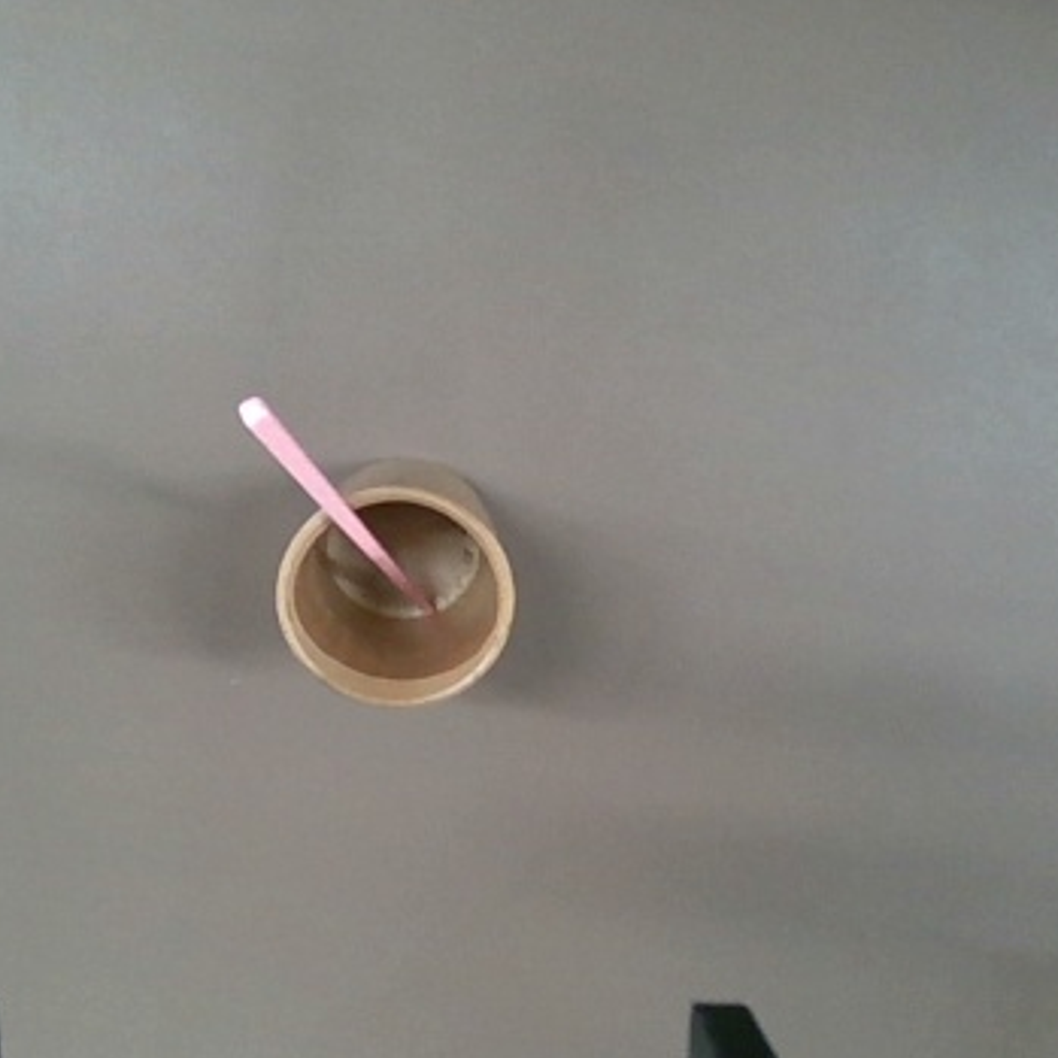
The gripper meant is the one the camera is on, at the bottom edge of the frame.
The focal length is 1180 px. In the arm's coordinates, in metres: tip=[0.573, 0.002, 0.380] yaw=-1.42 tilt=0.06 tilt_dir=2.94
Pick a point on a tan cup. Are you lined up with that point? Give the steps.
Tan cup: pixel (359, 635)
Where the gripper would land: (415, 599)
Offset right in the picture: about -0.023 m
Offset up in the picture: about -0.009 m
Picture right, in the arm's axes = (cos(yaw), sin(yaw)) = (cos(-1.42), sin(-1.42)) = (0.150, -0.989)
Picture up, in the arm's axes = (-sin(yaw), cos(yaw)) = (0.989, 0.150)
Move = offset right * picture right + offset up * picture up = -0.023 * (0.150, -0.989) + (-0.009) * (0.989, 0.150) = (-0.012, 0.021) m
New position = tip + move = (0.573, 0.002) + (-0.012, 0.021) = (0.561, 0.023) m
Length of the move = sqrt((-0.012)^2 + 0.021^2) = 0.024 m
Lined up (within 0.02 m)? 0.024 >= 0.02, so no
